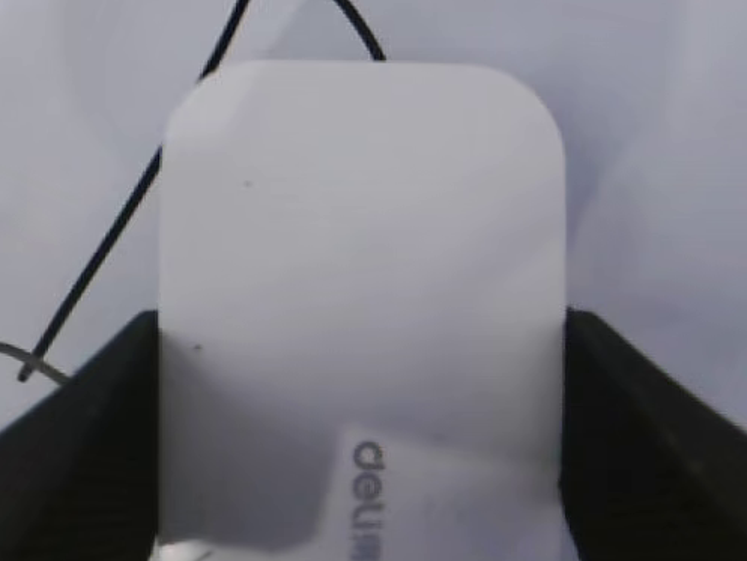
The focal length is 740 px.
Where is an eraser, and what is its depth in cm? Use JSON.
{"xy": [359, 245], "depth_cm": 10.9}
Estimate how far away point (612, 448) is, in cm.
9.3
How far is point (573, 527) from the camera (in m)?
0.107
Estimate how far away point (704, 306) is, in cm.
13.5
